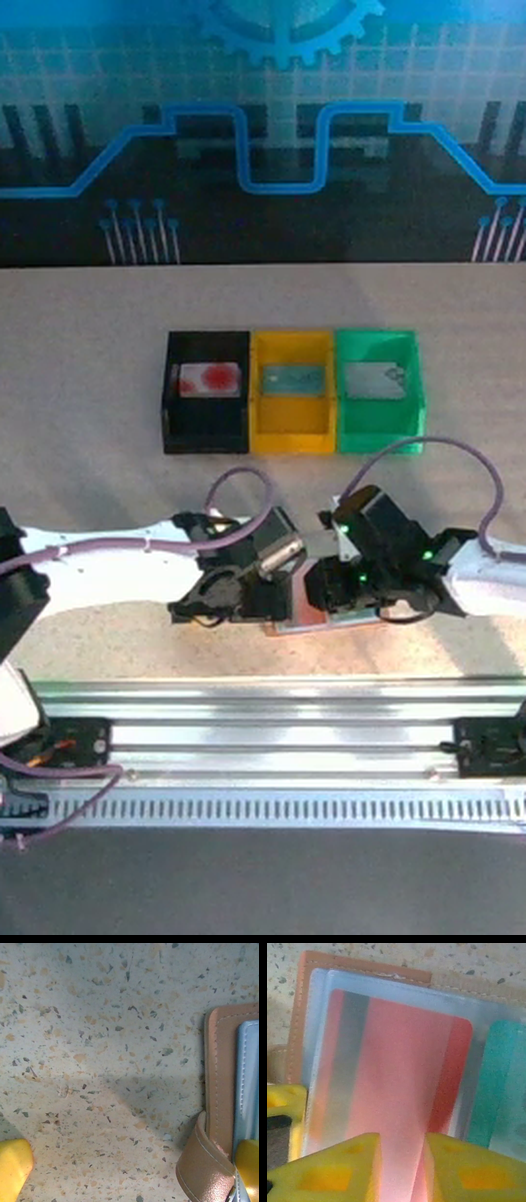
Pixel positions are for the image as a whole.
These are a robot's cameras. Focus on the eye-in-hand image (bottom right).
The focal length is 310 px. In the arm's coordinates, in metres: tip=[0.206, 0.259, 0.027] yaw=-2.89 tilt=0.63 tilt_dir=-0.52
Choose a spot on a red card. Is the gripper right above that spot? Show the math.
Red card: at (396, 1056)
Where the gripper would land: (413, 1139)
Offset right in the picture ≈ -0.005 m
Offset up in the picture ≈ 0.027 m
Picture right, in the arm's axes = (cos(yaw), sin(yaw)) = (cos(-2.89), sin(-2.89)) = (-0.969, -0.249)
Picture up, in the arm's axes = (-sin(yaw), cos(yaw)) = (0.249, -0.969)
Move = offset right × picture right + offset up × picture up = -0.005 × (-0.969, -0.249) + 0.027 × (0.249, -0.969) = (0.012, -0.025) m
Goal = tip + move = (0.206, 0.259) + (0.012, -0.025) = (0.218, 0.234) m
Distance to move = √(0.012² + (-0.025)²) = 0.028 m
Lined up (within 0.02 m)? 0.028 ≥ 0.02, so no
